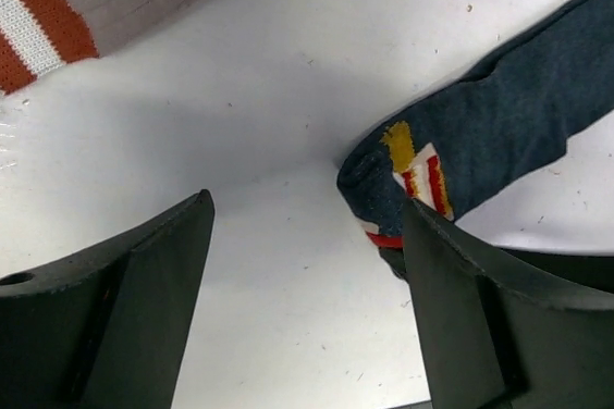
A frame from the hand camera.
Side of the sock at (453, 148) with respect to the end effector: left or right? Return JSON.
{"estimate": "right"}
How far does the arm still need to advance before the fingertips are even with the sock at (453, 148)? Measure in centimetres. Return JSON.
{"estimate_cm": 5.6}
